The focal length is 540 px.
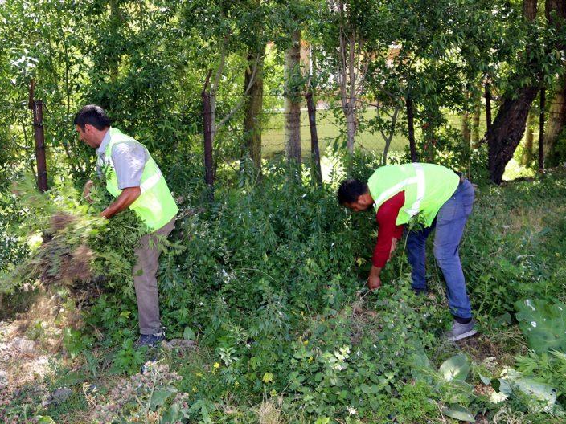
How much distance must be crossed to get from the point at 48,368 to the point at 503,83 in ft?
19.4

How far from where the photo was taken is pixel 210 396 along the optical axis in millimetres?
3637

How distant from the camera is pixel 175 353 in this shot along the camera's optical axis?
4.16 m

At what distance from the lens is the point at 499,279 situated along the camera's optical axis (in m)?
4.77

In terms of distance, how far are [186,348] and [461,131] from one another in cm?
618

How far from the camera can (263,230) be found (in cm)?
455

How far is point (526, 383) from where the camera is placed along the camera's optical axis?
3.68m

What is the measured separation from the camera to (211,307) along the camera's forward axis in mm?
4397

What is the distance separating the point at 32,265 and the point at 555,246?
512 cm

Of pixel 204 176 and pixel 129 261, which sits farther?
pixel 204 176

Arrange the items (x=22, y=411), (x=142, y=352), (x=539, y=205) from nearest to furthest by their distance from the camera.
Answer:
(x=22, y=411)
(x=142, y=352)
(x=539, y=205)

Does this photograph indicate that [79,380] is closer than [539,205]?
Yes

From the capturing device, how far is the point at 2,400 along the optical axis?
3600mm

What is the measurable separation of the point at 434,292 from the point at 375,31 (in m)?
3.20

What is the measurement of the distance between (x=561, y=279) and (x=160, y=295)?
3.50m

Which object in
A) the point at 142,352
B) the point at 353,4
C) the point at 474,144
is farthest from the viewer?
the point at 474,144

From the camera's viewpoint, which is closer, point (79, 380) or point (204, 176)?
point (79, 380)

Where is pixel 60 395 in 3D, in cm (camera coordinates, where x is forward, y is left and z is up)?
(370, 153, -126)

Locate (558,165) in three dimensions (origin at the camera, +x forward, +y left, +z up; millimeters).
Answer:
(10853, -5523, 927)

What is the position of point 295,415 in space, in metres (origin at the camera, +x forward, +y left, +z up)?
(3.48, -0.08, -1.31)

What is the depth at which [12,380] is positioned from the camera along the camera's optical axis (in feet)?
12.7

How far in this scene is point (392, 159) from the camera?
22.0ft

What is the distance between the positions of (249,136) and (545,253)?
159 inches
